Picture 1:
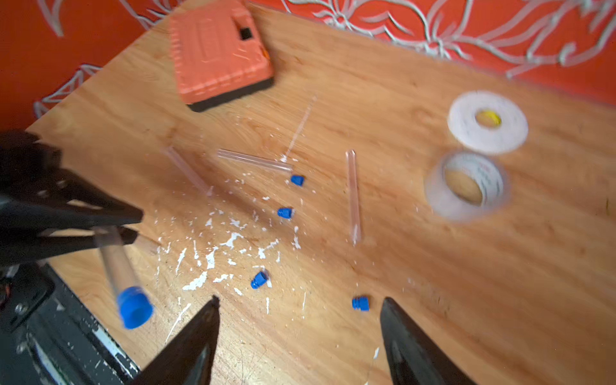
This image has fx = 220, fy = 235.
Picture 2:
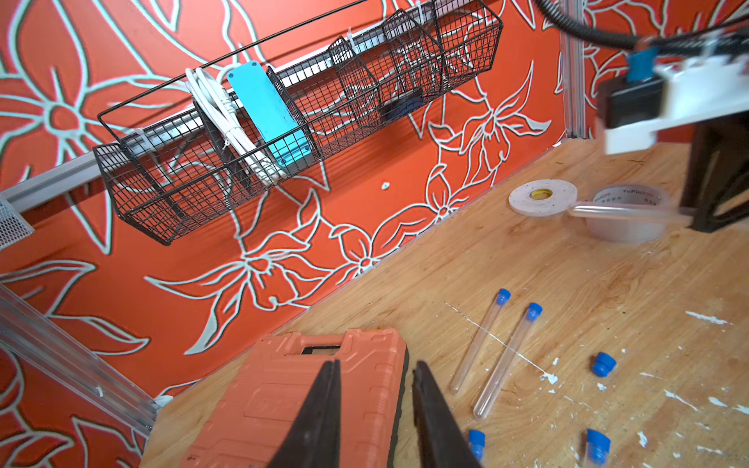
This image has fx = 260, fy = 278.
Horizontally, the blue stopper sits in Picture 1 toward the left.
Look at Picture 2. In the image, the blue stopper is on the right.
